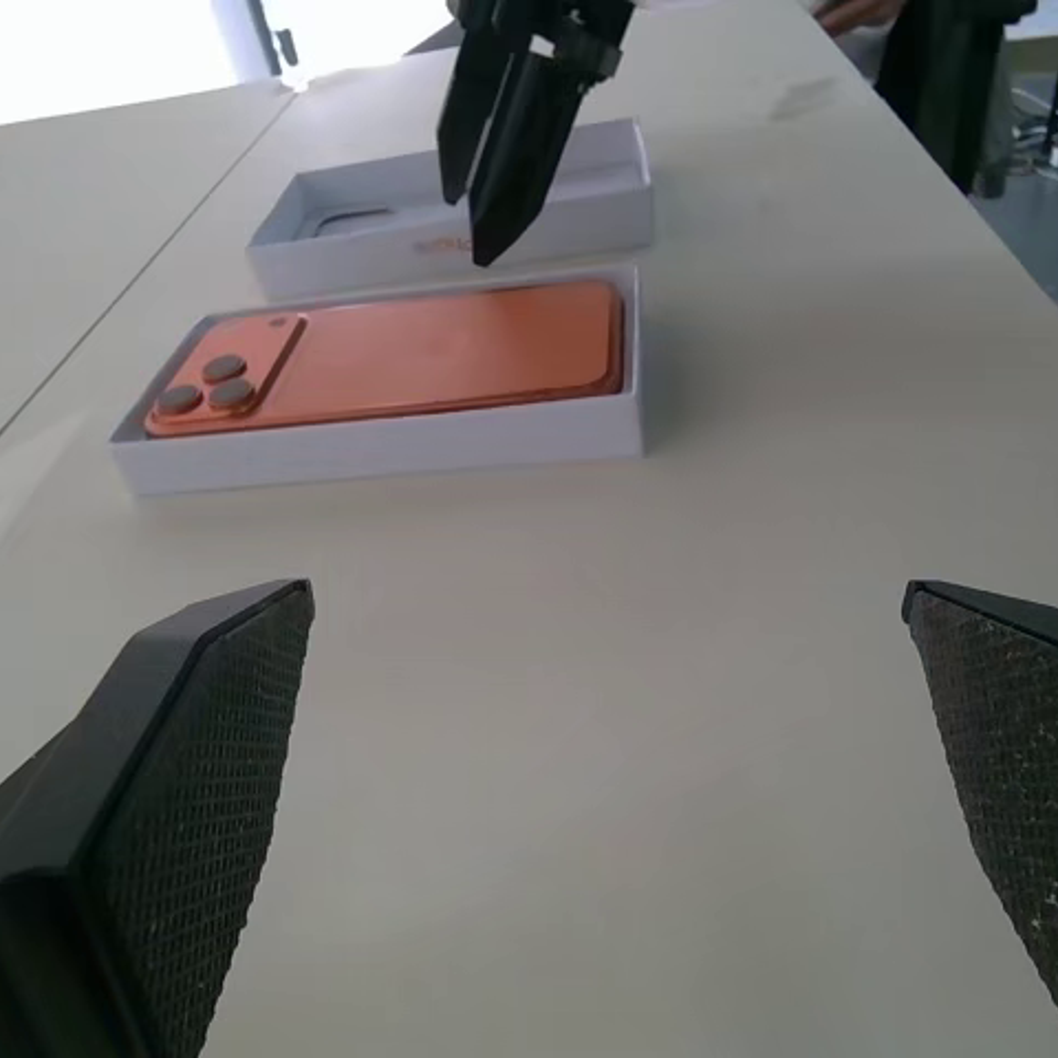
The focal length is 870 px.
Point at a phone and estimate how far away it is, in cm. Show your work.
Location: (523, 342)
Edge pixels: (170, 380), (622, 335)
Apparent size = √((622 − 170)² + (380 − 335)²) = 454 px
True size ≈ 15.9 cm
Distance = focal length × true size / apparent size = 870 × 15.9 / 454 = 30.5 cm
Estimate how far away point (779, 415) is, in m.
0.271
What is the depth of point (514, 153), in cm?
29.9
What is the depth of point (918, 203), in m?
0.367
